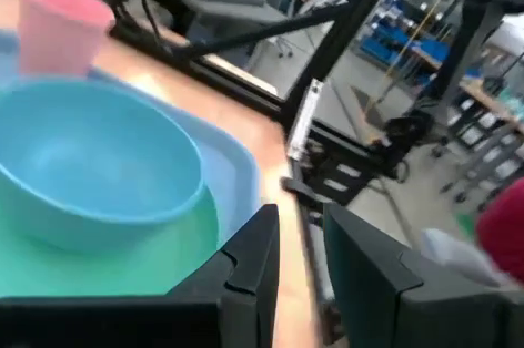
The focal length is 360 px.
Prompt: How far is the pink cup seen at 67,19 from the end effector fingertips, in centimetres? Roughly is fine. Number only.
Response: 33

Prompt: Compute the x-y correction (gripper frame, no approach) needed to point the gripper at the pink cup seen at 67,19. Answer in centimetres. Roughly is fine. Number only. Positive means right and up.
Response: (-19, 6)

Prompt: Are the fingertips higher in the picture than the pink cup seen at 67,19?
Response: no

